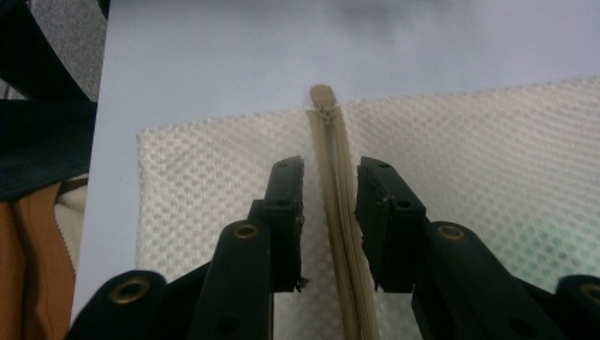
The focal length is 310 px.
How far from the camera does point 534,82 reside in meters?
0.150

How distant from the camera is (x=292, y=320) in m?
0.113

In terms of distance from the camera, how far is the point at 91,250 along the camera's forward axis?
12.7 cm

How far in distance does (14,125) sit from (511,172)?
39.4cm

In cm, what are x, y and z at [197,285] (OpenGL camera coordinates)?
(-2.0, -2.3, -6.1)

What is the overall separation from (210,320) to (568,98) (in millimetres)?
174

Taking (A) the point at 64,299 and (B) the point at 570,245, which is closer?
(B) the point at 570,245

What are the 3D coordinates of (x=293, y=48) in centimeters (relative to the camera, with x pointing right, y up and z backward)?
(-0.3, 6.2, -15.9)

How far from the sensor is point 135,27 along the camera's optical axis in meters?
0.165

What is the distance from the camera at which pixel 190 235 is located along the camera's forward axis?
12.5 centimetres

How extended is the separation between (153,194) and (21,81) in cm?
27.3

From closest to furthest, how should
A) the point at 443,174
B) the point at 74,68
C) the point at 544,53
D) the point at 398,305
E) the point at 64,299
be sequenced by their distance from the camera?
the point at 398,305
the point at 443,174
the point at 544,53
the point at 64,299
the point at 74,68

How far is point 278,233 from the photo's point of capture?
0.073 metres

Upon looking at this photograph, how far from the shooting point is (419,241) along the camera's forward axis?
0.071m

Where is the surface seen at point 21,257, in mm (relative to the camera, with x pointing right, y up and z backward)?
(-165, -52, -182)

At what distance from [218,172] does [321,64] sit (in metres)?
0.075

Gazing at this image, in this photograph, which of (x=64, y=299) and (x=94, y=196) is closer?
(x=94, y=196)

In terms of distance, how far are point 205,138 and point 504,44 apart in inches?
6.21

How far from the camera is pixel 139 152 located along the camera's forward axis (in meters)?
0.137

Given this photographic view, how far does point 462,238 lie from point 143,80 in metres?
0.155

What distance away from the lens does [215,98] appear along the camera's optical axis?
0.491 feet

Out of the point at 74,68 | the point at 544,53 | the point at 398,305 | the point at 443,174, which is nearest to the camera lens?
the point at 398,305
